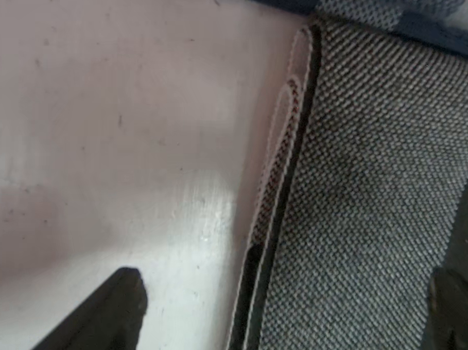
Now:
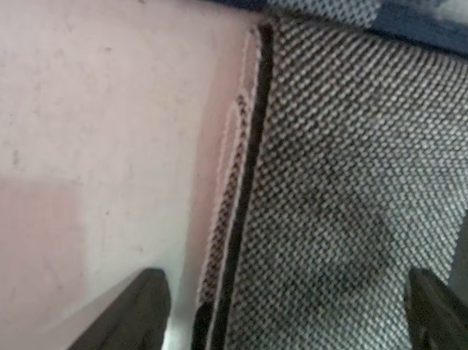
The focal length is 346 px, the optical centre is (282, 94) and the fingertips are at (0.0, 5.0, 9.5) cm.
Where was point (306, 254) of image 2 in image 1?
[336, 209]
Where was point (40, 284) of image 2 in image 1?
[129, 221]
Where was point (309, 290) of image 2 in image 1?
[337, 238]
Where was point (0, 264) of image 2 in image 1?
[102, 202]
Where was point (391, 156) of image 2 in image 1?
[406, 133]
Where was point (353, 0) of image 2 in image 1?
[381, 8]
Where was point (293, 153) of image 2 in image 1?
[333, 125]
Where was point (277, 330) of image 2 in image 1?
[311, 268]
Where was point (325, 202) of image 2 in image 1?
[353, 167]
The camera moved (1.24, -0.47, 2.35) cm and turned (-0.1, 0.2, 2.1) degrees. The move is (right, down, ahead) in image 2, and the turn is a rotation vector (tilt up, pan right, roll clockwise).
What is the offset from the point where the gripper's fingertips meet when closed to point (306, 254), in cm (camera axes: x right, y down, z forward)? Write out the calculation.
Match in image 1: (336, 209)
Lens distortion: small
With the camera's turn undone = (336, 209) rotated by (0.1, -0.2, -2.1) degrees = (339, 206)
Disparity in y = 206 − 254 = -48 px
Pixels from centre = 206 − 94 = 112 px
Depth = (focal length × move down − pixels from centre × move ahead) / disparity = (346 × (-0.47) − 112 × 2.35) / (-48) = (-162.62 − 263.2) / (-48) = -425.82 / (-48) = 8.9 cm
Right of the camera ≈ 0.6 cm
Down from the camera ≈ 3.9 cm
Offset = (right, down, depth) − fingertips = (0.6, 3.9, 8.9) − (0.0, 5.0, 9.5) = (0.6, -1.1, -0.6) cm
Would closing now pinch that exact spot? maybe
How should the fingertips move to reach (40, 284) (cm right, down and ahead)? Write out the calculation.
Match in image 1: (129, 221)
Lens distortion: small
With the camera's turn undone = (129, 221) rotated by (0.1, -0.2, -2.1) degrees = (132, 226)
Disparity in x = 132 − 40 = 92 px
Pixels from centre = 132 − 282 = -150 px
Depth = (focal length × move right − pixels from centre × move ahead) / disparity = (346 × 1.24 − (-150) × 2.35) / 92 = (429.04 − (-352.5)) / 92 = 781.54 / 92 = 8.5 cm
Right of the camera ≈ -5.9 cm
Down from the camera ≈ 4.4 cm
Offset = (right, down, depth) − fingertips = (-5.9, 4.4, 8.5) − (0.0, 5.0, 9.5) = (-5.9, -0.6, -1.0) cm
Would closing now pinch that exact spot? no
